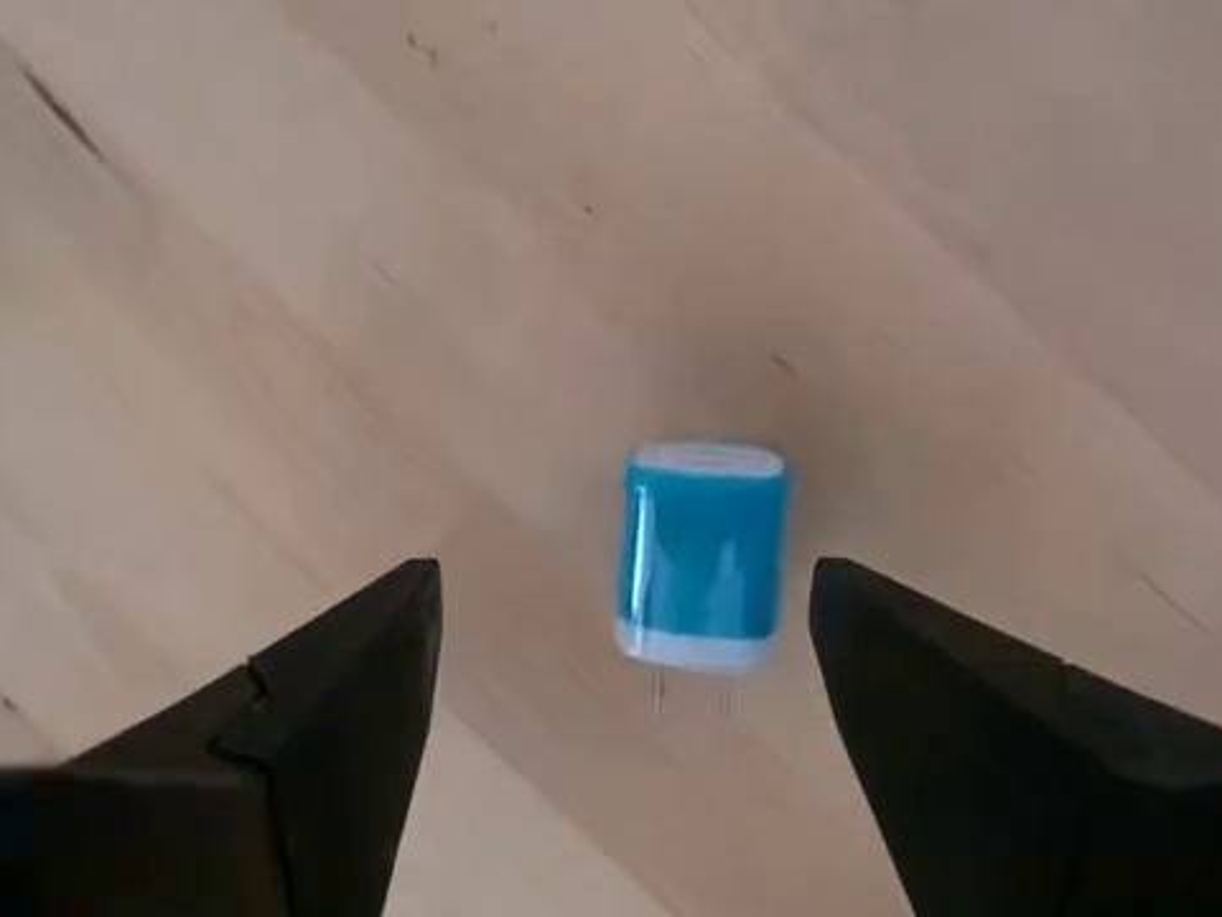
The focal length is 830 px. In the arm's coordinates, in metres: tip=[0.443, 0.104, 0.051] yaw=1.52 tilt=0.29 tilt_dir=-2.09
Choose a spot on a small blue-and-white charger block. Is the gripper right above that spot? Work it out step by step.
Small blue-and-white charger block: at (706, 556)
Going straight down, the gripper lands at: (668, 529)
Offset right in the image: about 0.006 m
Offset up in the image: about -0.004 m
Image right, in the arm's axes = (cos(yaw), sin(yaw)) = (cos(1.52), sin(1.52)) = (0.051, 0.999)
Image up, in the arm's axes = (-sin(yaw), cos(yaw)) = (-0.999, 0.051)
Move = offset right * image right + offset up * image up = 0.006 * (0.051, 0.999) + (-0.004) * (-0.999, 0.051) = (0.004, 0.006) m
New position = tip + move = (0.443, 0.104) + (0.004, 0.006) = (0.447, 0.110) m
Length of the move = sqrt(0.004^2 + 0.006^2) = 0.007 m
Lined up (within 0.02 m)? 0.007 < 0.02, so yes
